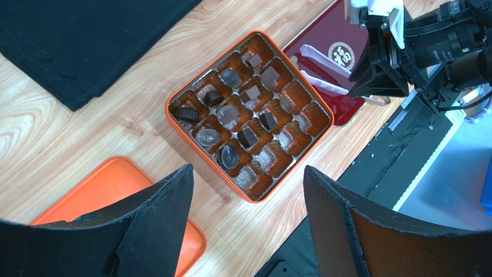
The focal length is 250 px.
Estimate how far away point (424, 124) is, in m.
0.491
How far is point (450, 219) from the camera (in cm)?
48.9
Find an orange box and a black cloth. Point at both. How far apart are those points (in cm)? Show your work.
Orange box: at (289, 99), depth ~ 38.4 cm
Black cloth: at (74, 41), depth ~ 33.0 cm
Offset in the image plane ~ 30.4 cm
Depth offset = 38.4 - 33.0 = 5.4 cm
Straight-line distance = sqrt(offset in the image plane**2 + depth offset**2) = sqrt(30.4**2 + 5.4**2) = 30.9 cm
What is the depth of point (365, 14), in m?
0.228
